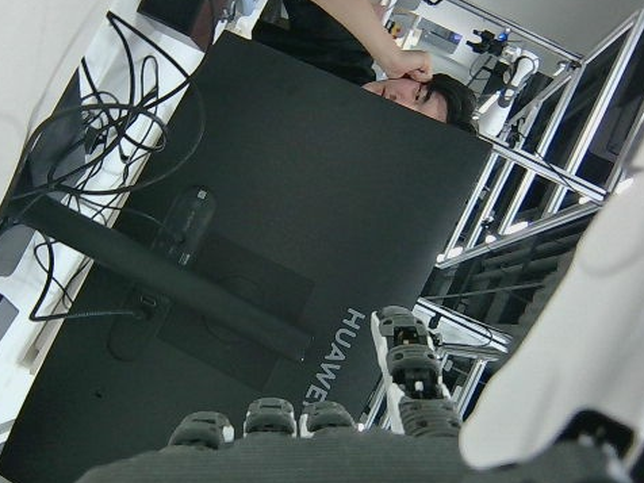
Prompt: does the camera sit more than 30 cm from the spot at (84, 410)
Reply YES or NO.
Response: YES

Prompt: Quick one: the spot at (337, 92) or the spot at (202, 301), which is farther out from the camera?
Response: spot at (337, 92)

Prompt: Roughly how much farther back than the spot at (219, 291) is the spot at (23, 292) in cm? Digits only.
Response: 13.1

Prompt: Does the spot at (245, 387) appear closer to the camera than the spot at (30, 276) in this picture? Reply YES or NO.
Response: YES

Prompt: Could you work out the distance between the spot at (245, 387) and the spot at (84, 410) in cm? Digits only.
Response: 17.0

